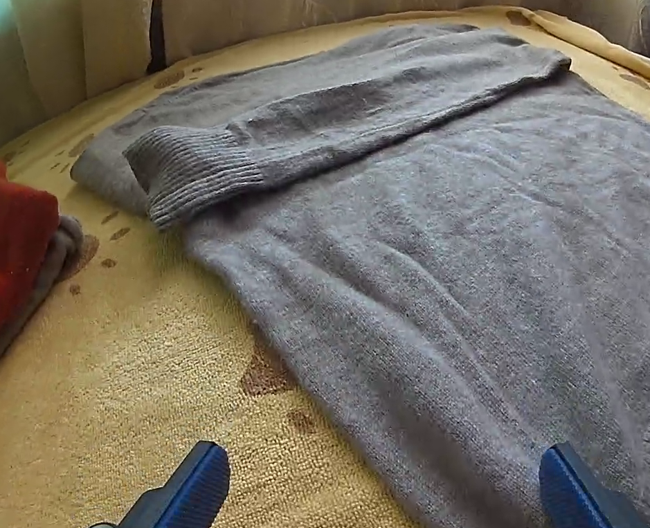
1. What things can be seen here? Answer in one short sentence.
A grey knitted garment, a yellow cloth with brown spots, some red and grey fabric, curtains and two blue gripper fingers are in view.
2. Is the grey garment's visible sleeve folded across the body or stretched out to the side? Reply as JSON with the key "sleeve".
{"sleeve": "folded across the body"}
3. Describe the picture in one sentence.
A grey knitted garment with a sleeve folded across it lies on a yellow, brown-spotted cloth, with red and grey fabric at the left and a gripper's two blue fingers at the bottom.
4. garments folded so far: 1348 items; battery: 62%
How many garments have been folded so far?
1348 items
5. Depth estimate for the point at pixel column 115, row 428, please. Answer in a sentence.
The point at pixel column 115, row 428 lies at roughly 6.0 inches from the camera.
